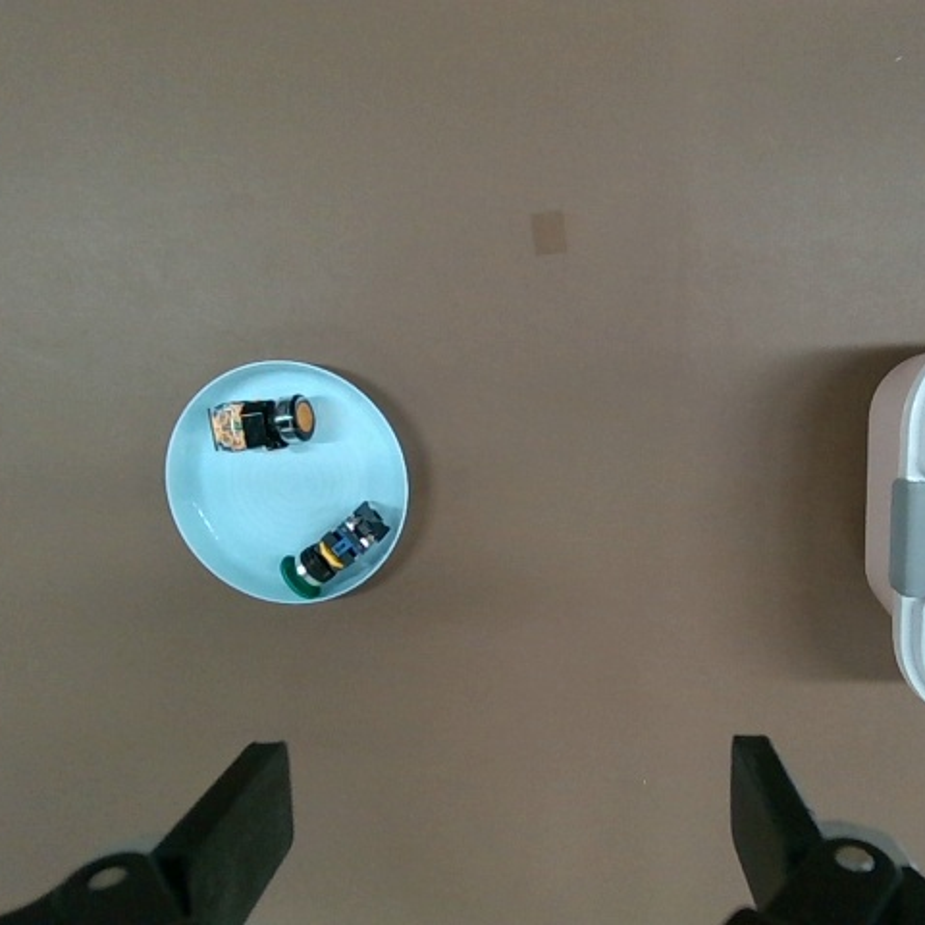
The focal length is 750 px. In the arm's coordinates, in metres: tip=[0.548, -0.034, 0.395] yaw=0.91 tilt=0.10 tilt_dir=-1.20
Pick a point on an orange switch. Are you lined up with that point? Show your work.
Orange switch: pixel (263, 426)
Where the gripper would land: (578, 458)
Error right in the image ≈ -0.226 m
Error up in the image ≈ 0.030 m
Image right, in the arm's axes = (cos(yaw), sin(yaw)) = (cos(0.91), sin(0.91)) = (0.614, 0.790)
Image up, in the arm's axes = (-sin(yaw), cos(yaw)) = (-0.790, 0.614)
Move = error right × image right + error up × image up = -0.226 × (0.614, 0.790) + 0.030 × (-0.790, 0.614) = (-0.162, -0.160) m
Target = tip + move = (0.548, -0.034) + (-0.162, -0.160) = (0.386, -0.194) m
Length of the move = √((-0.162)² + (-0.160)²) = 0.228 m
Lined up (within 0.02 m)? 0.228 ≥ 0.02, so no
